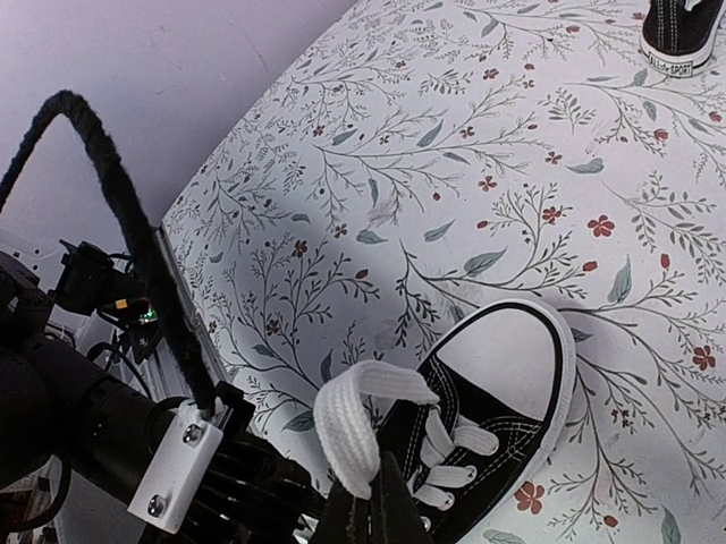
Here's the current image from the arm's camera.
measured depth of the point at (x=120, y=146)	552 mm.
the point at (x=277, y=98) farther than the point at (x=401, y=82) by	153 mm.
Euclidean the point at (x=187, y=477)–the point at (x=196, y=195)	531 mm.
